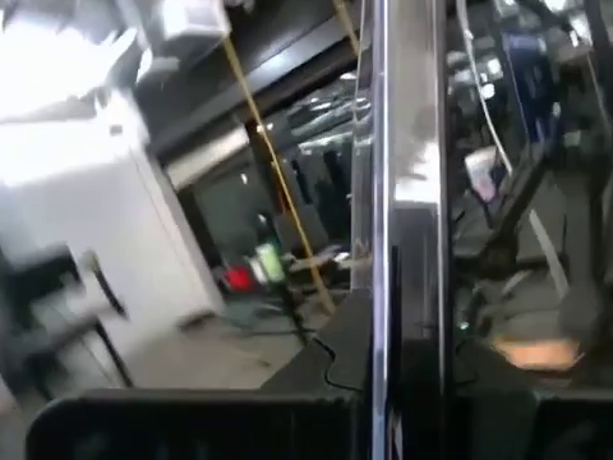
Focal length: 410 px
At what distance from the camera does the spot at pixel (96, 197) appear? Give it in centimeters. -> 407.4 centimeters
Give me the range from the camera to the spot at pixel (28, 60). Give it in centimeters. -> 351.6 centimeters
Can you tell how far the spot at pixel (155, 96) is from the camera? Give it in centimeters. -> 416.1 centimeters
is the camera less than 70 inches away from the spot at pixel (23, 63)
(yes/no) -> no
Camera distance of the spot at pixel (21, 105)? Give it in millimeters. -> 3706 millimeters
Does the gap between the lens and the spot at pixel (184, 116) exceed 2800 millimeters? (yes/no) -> yes
